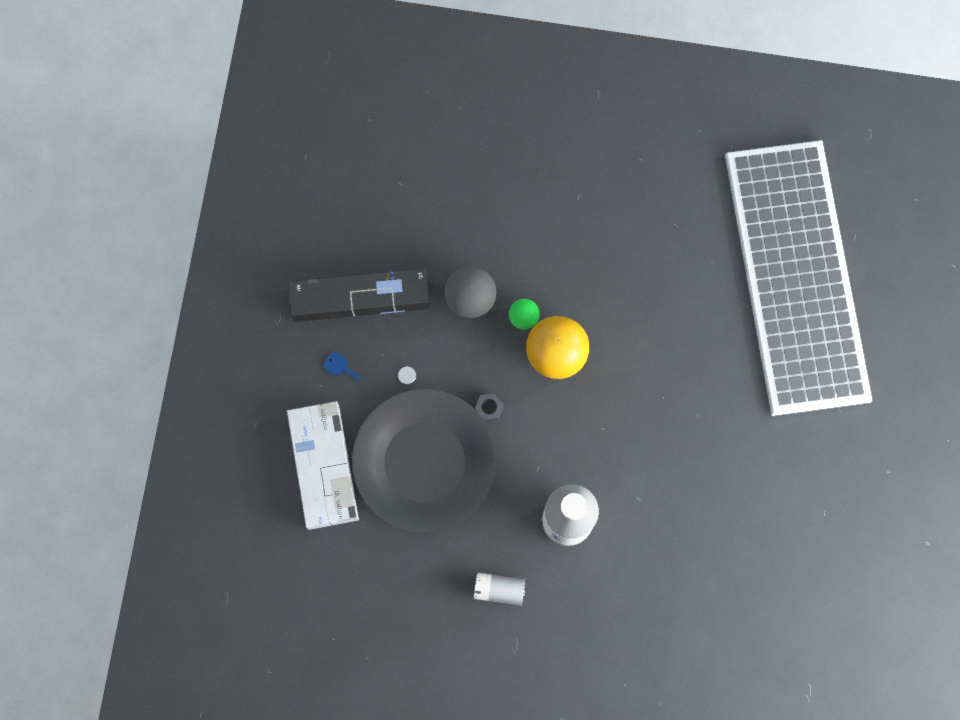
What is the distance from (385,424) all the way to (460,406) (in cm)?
9.9

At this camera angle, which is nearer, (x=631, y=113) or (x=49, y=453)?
(x=631, y=113)

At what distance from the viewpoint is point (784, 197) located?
206.8 cm

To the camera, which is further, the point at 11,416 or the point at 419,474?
the point at 11,416

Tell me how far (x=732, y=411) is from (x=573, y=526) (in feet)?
0.981

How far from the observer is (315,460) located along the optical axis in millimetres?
1980

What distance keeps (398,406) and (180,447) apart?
0.287 metres

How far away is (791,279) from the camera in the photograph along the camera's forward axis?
80.37 inches

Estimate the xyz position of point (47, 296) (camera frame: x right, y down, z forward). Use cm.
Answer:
(-75.0, -11.0, 270.5)

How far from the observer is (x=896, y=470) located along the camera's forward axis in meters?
2.005

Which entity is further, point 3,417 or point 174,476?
point 3,417

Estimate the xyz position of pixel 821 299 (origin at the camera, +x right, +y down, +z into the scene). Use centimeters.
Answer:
(44.6, -7.9, 203.9)

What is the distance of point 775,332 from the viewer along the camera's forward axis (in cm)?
202.6

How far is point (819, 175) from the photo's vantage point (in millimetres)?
2071

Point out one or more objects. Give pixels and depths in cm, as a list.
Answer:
- keyboard [797,278]: 204.2 cm
- plate [424,460]: 200.6 cm

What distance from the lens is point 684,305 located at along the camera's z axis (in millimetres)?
2052

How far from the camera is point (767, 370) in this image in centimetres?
201.9

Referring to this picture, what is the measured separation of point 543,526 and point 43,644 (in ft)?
3.393
